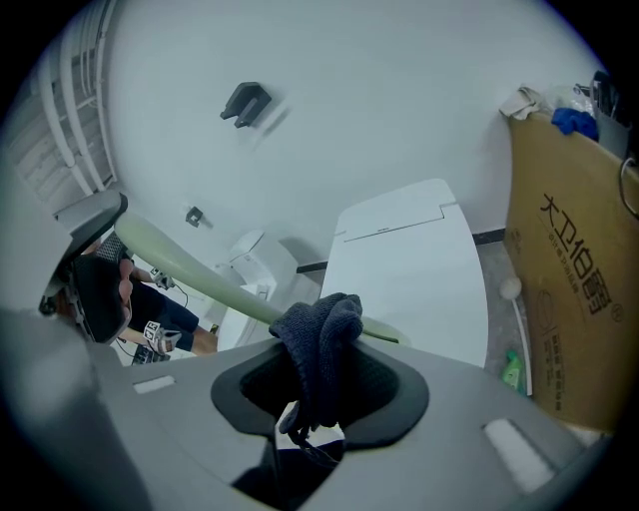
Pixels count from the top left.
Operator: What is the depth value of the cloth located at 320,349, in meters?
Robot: around 0.080 m
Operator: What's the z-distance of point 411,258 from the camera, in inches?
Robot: around 12.4 in
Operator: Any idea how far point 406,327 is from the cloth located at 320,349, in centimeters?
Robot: around 24.1 cm
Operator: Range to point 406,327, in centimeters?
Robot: around 24.4 cm
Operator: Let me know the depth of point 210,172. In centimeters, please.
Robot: around 73.7 cm
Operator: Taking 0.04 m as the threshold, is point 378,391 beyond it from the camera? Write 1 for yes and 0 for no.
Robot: 1
